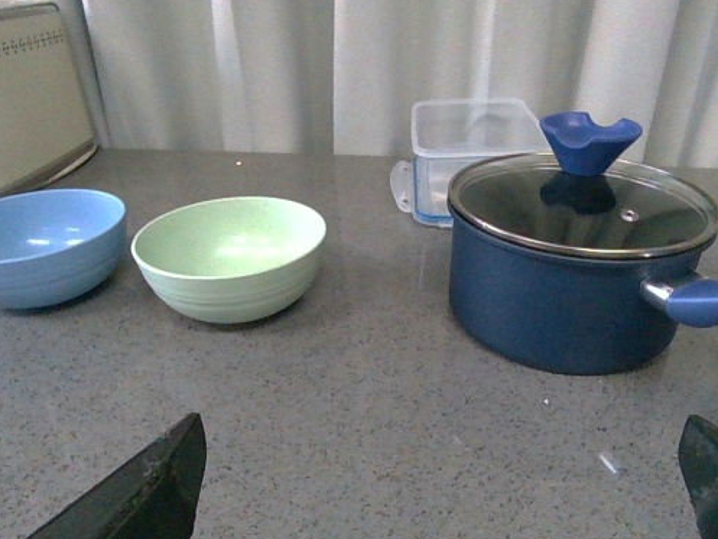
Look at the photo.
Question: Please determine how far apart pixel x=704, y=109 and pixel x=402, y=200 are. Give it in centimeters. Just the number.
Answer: 41.4

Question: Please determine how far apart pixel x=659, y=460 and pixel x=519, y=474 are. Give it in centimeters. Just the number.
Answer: 7.7

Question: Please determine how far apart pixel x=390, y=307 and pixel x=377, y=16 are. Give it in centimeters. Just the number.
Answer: 41.0

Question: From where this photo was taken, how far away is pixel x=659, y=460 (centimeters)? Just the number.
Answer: 29.0

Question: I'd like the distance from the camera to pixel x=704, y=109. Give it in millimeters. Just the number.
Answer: 701

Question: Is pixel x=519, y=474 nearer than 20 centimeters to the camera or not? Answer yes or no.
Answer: No.

